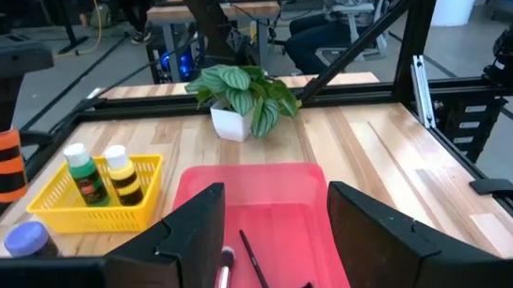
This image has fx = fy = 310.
To center on the purple bottle seen at (28,240), the arm must translate left.
To be in line with the green bottle seen at (83,169), the fingertips should slide 24.3 centimetres left.
The remaining forward travel before the fingers are even with the green bottle seen at (83,169) is 28.0 centimetres.
Moving straight along its axis, the tool tip reaches the level of the purple bottle seen at (28,240) after 14.0 centimetres.
